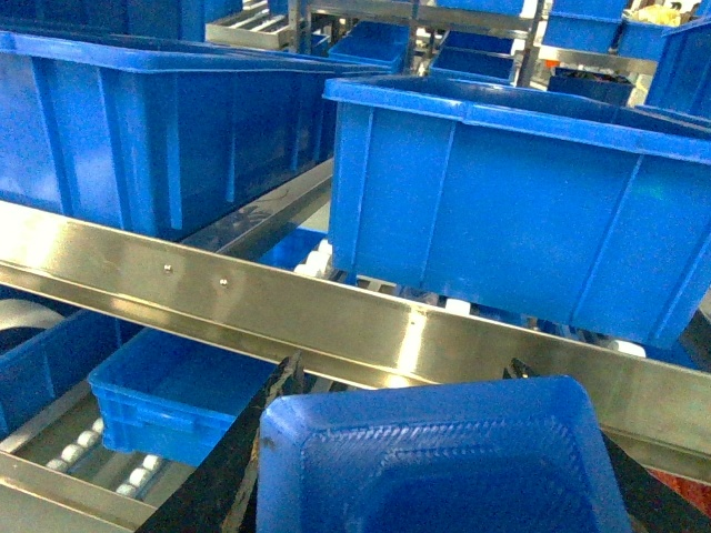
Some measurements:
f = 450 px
Prompt: From the camera's point of view, is point (x=53, y=146) or the bottom shelf at (x=50, y=482) farther away?
A) the bottom shelf at (x=50, y=482)
B) point (x=53, y=146)
Response: A

Prompt: From the camera's point of view, is point (x=623, y=264) or point (x=198, y=194) farther away?
A) point (x=198, y=194)
B) point (x=623, y=264)
Response: A

Prompt: From the camera's point of view, is point (x=237, y=484) or point (x=51, y=193) farther away?
A) point (x=237, y=484)
B) point (x=51, y=193)
Response: B

